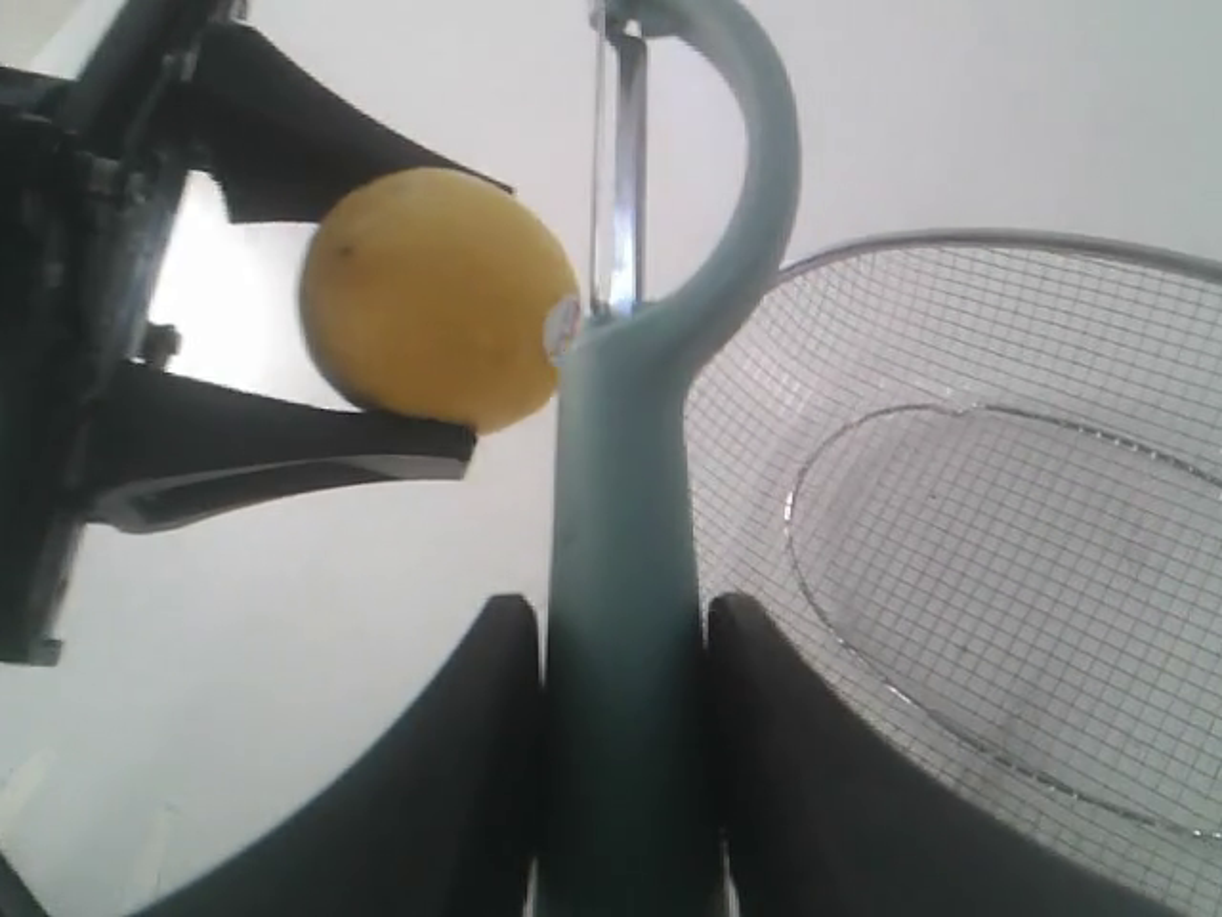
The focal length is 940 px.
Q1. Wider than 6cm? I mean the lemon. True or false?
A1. false

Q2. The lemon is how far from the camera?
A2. approx. 18.2cm

